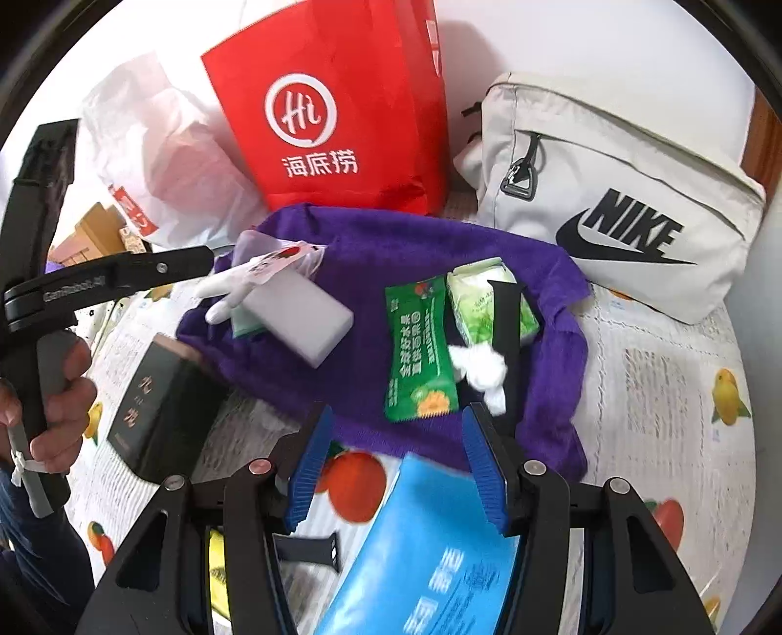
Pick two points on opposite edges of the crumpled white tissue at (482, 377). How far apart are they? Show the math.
Actual span ≈ 4.6 cm
Opposite edges: (474, 345), (491, 413)
Span in pixels = √((491 − 474)² + (413 − 345)²) = 70 px
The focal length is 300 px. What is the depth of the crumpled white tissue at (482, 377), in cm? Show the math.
Depth = focal length × actual span / span in pixels = 300 × 4.6 / 70 = 19.7 cm
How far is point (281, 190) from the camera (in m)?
0.327
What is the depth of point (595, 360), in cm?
21.0
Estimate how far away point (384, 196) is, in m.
0.290
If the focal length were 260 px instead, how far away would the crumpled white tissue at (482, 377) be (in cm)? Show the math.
Depth = focal length × actual span / span in pixels = 260 × 4.6 / 70 = 17.1 cm
